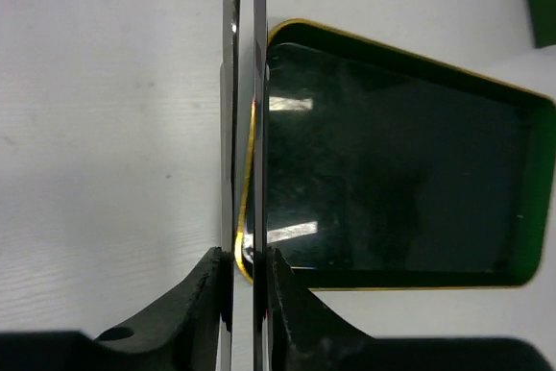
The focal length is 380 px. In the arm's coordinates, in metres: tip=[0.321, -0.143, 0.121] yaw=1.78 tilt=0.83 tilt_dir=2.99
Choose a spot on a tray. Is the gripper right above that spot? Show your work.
Tray: at (389, 185)
Going straight down, the gripper lands at: (197, 210)
Offset right in the image ~ 0.158 m
Offset up in the image ~ 0.012 m
Image right, in the arm's axes = (cos(yaw), sin(yaw)) = (cos(1.78), sin(1.78)) = (-0.208, 0.978)
Image up, in the arm's axes = (-sin(yaw), cos(yaw)) = (-0.978, -0.208)
Move = offset right * image right + offset up * image up = 0.158 * (-0.208, 0.978) + 0.012 * (-0.978, -0.208) = (-0.045, 0.152) m
Target = tip + move = (0.321, -0.143) + (-0.045, 0.152) = (0.276, 0.009) m
Distance to move = sqrt((-0.045)**2 + 0.152**2) = 0.159 m
Lined up (within 0.02 m)? 0.159 >= 0.02, so no
